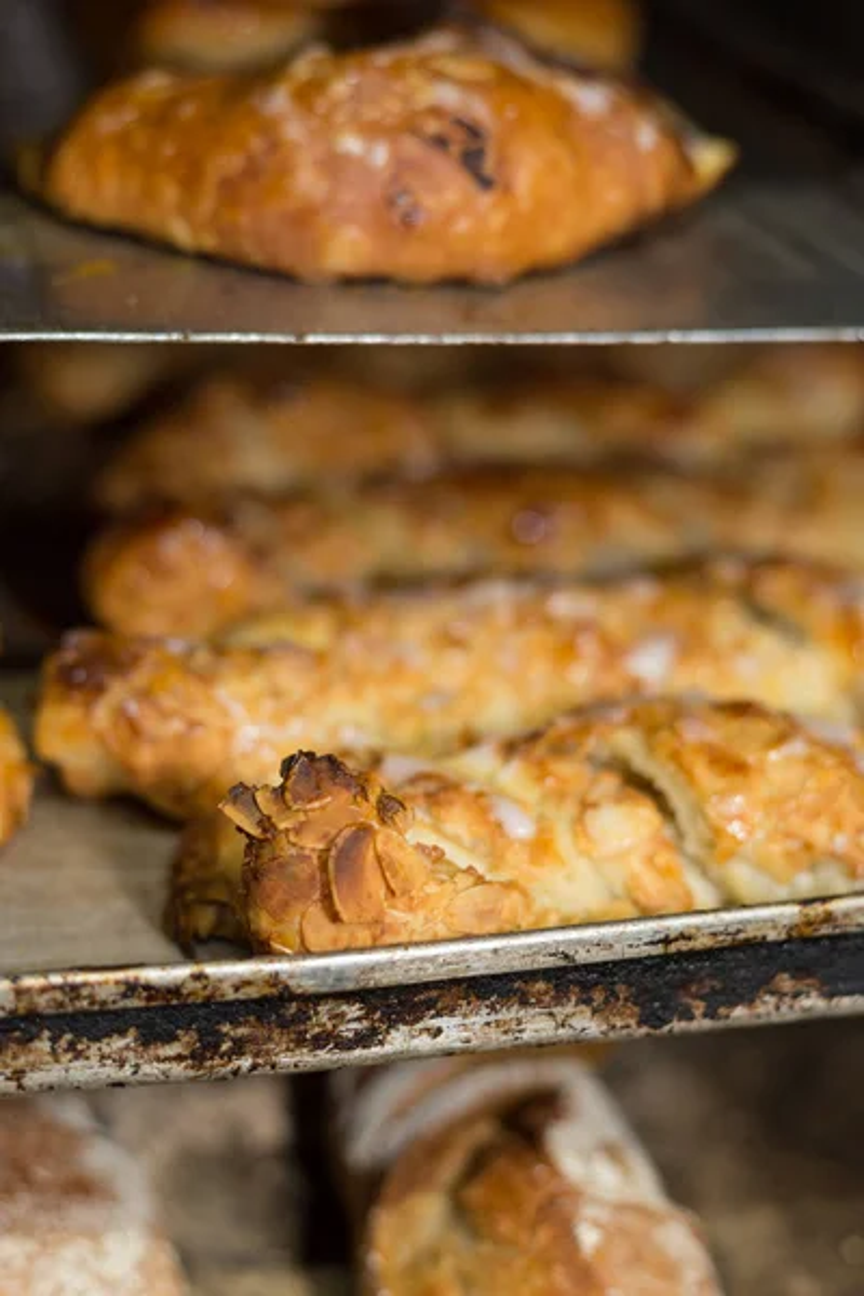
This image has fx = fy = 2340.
<question>In this picture, how far from the camera is the spot at (493, 1078) in millimeters? Roughly is fine. Reply in plain English.</question>
<answer>The depth is 601 mm.</answer>
<question>How far is the baked pastry near (383, 165) from where the picture was taken in millimeters? Roughly is fine. Reply in plain English.</question>
<answer>That's 560 mm.</answer>
<question>What distance separates the spot at (9, 456) from the camera in millimeters? Roughly is fine. Reply in plain English.</question>
<answer>Roughly 733 mm from the viewpoint.</answer>
